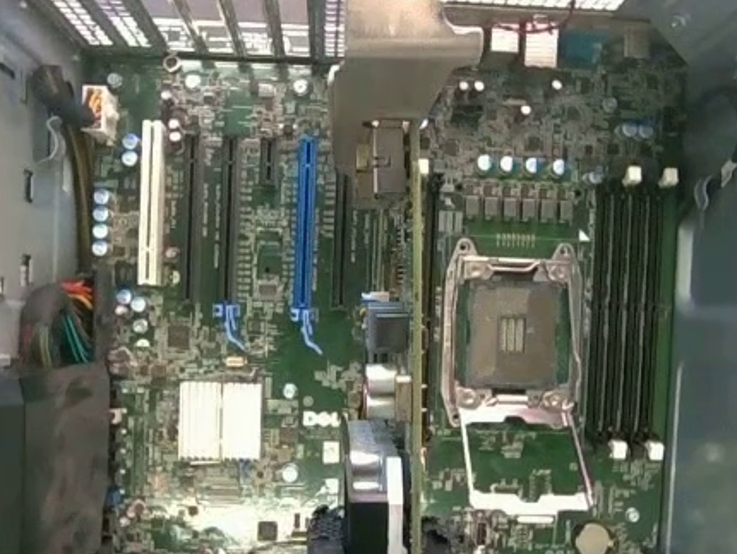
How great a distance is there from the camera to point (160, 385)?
0.36 metres

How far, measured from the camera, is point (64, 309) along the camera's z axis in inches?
12.37

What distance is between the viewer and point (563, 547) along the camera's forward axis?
0.37 metres

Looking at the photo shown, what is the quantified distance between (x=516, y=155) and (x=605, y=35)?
0.249ft

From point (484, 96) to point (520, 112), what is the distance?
2.1 centimetres

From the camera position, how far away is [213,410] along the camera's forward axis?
35.6 centimetres

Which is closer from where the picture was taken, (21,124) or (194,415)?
(21,124)

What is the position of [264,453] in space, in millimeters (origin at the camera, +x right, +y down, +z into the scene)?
(-57, 97, 362)

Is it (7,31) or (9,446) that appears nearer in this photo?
(9,446)

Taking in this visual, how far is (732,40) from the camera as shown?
31.1cm

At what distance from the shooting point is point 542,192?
14.96 inches

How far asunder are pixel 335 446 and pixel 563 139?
0.21 meters

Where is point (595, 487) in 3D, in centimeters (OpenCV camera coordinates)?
(12.8, 11.9, 37.4)

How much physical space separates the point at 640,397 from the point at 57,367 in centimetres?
30.2

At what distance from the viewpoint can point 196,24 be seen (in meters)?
0.33

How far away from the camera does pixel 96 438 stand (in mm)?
318

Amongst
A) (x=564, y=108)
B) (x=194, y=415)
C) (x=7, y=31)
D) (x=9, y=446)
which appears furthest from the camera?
(x=564, y=108)

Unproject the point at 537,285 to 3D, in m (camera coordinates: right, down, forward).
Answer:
(0.093, 0.005, 0.376)

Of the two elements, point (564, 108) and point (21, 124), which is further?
point (564, 108)

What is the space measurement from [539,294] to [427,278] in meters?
0.06

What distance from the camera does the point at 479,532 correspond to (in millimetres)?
354

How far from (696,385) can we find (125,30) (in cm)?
34.3

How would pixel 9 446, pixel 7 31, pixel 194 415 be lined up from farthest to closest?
pixel 194 415
pixel 7 31
pixel 9 446
